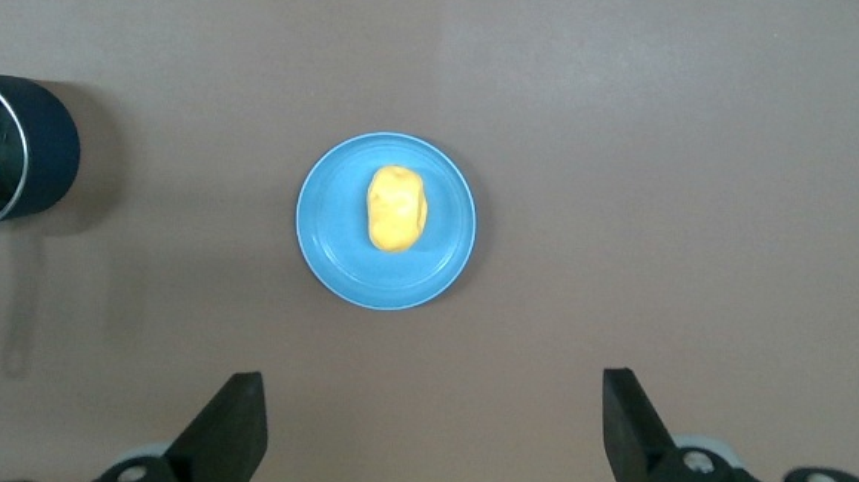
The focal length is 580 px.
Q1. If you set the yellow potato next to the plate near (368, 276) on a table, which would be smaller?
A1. yellow potato

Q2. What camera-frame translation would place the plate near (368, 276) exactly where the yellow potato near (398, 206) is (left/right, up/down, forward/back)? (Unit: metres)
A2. 0.040 right, then 0.082 up, then 0.048 back

